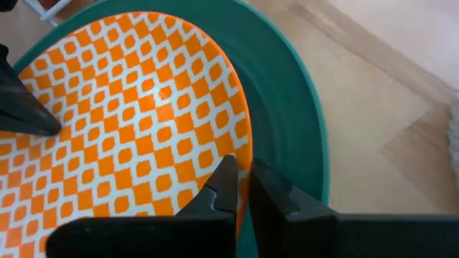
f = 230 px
Which half of the frame is the better place to drop a tool that must not touch the part of the orange-patterned plate located at (134, 81), right or left?
right
Moving the orange-patterned plate located at (134, 81) away from the photo's centre by pushing: which side is the pusher on, right or left?
right
